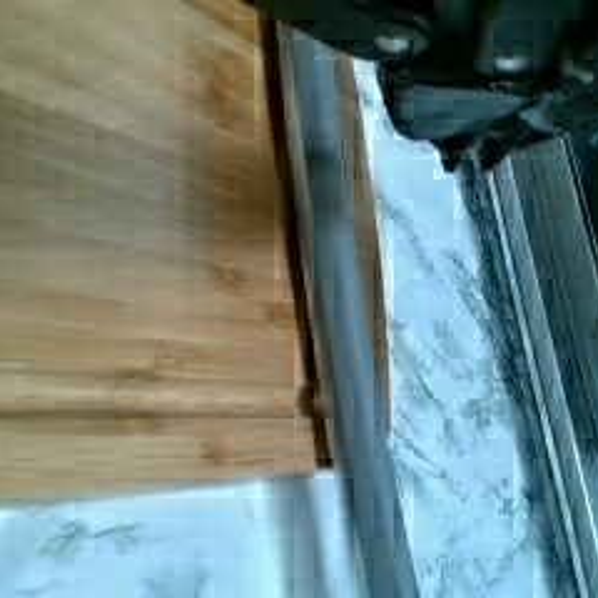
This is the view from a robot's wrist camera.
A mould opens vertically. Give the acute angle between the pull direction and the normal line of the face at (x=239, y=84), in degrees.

1

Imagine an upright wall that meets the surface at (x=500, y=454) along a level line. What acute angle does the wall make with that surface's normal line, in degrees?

0

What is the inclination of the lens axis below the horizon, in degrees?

36

